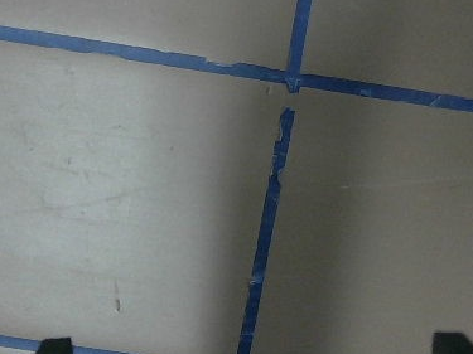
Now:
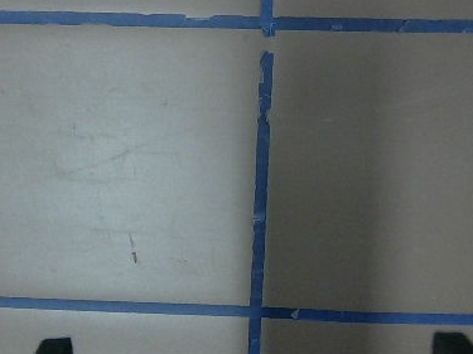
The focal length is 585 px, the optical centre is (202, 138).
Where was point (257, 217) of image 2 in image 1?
[255, 278]
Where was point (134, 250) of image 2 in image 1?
[118, 297]
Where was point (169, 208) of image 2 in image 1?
[161, 258]
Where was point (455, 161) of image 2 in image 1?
[468, 245]
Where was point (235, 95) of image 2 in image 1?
[248, 149]
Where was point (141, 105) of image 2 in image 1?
[146, 147]
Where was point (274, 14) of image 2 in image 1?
[301, 70]
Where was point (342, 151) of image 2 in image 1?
[352, 221]
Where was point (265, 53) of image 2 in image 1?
[286, 110]
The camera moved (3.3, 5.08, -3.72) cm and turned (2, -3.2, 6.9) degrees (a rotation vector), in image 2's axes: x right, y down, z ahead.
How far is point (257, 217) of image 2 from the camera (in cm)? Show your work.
In image 1: (255, 278)
Lens distortion: small
Corrected for the turn = (255, 278) rotated by (-2, 3.2, -6.9) degrees = (307, 291)
Disparity in y = 291 − 217 = 74 px
Pixels from centre = 291 − 138 = 153 px
Depth = (focal length × move down − pixels from centre × move ahead) / disparity = (585 × 5.08 − 153 × (-3.72)) / 74 = (2971.8 − (-569.16)) / 74 = 3540.96 / 74 = 47.9 cm
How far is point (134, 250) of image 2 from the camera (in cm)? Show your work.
In image 1: (118, 297)
Lens distortion: small
Corrected for the turn = (118, 297) rotated by (-2, 3.2, -6.9) degrees = (171, 325)
Disparity in y = 325 − 250 = 75 px
Pixels from centre = 325 − 138 = 187 px
Depth = (focal length × move down − pixels from centre × move ahead) / disparity = (585 × 5.08 − 187 × (-3.72)) / 75 = (2971.8 − (-695.64)) / 75 = 3667.44 / 75 = 48.9 cm
